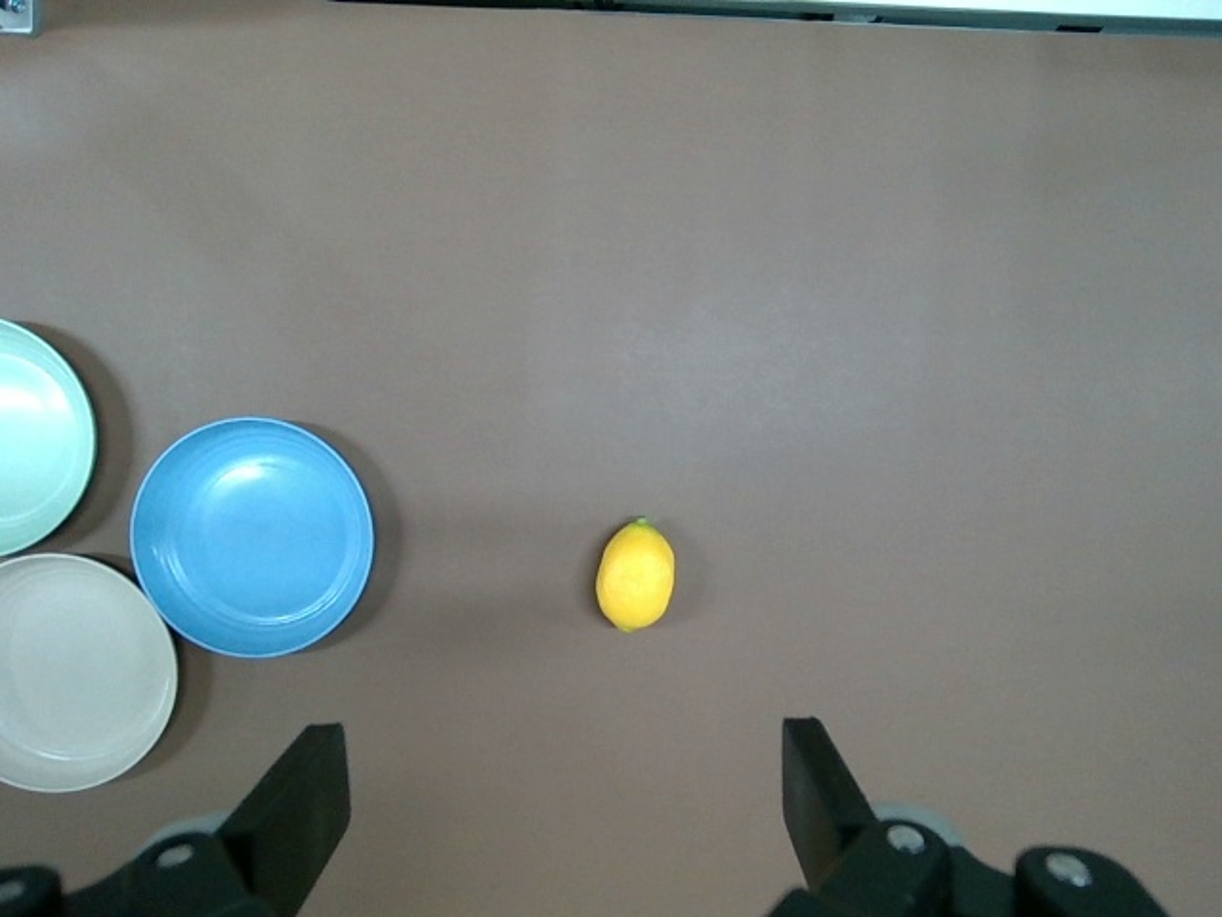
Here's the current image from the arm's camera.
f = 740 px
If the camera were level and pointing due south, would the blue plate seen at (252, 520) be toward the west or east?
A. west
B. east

B

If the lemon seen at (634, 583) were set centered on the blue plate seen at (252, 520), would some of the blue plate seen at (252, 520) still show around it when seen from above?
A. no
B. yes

B

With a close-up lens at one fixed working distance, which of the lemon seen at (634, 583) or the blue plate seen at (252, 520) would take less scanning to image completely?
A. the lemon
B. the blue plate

A

